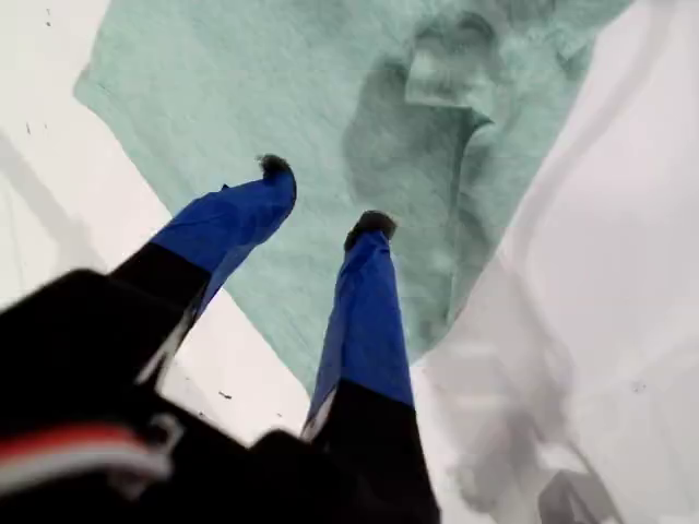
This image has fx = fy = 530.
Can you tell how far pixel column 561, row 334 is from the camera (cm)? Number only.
25
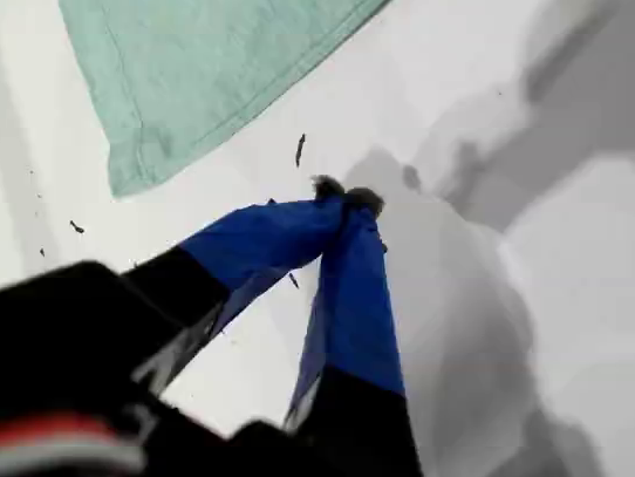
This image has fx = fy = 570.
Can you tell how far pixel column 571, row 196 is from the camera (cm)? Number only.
14
